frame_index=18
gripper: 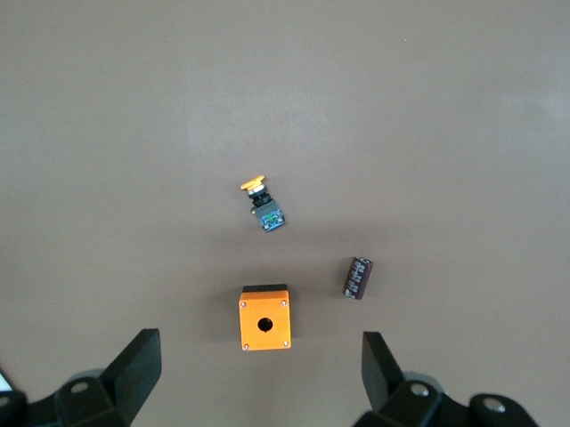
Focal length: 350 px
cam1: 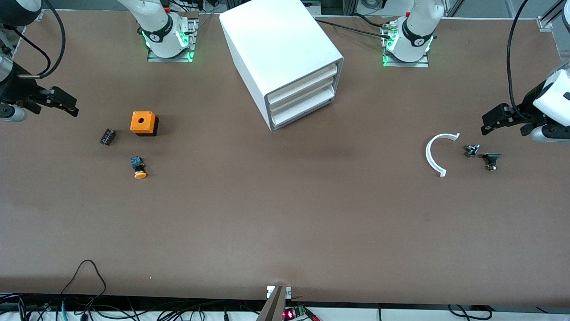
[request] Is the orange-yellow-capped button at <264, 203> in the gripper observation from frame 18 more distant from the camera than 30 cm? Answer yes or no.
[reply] yes
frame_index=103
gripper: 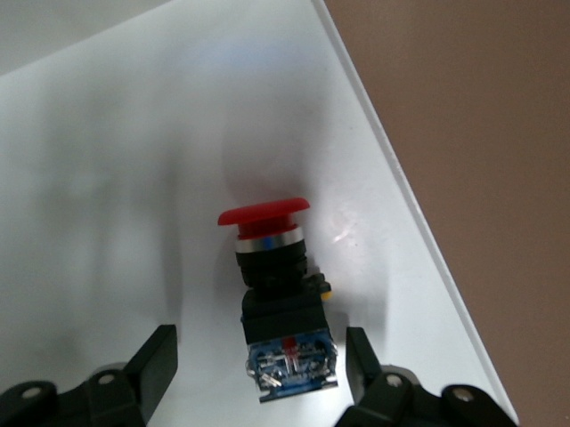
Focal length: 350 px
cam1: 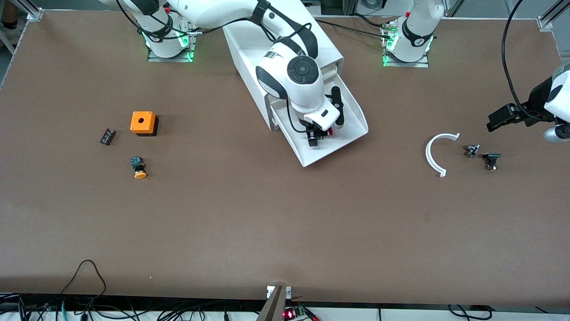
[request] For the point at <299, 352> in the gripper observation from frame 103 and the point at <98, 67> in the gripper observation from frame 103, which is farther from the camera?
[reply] the point at <98, 67> in the gripper observation from frame 103
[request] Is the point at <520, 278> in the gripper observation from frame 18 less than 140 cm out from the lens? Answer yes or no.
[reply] yes
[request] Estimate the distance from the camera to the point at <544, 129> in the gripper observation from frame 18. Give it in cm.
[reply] approximately 53.5 cm
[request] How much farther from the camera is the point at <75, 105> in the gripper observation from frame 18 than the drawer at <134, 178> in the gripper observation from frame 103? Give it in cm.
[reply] 34.3 cm
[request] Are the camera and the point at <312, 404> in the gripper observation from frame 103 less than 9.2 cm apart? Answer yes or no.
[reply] no
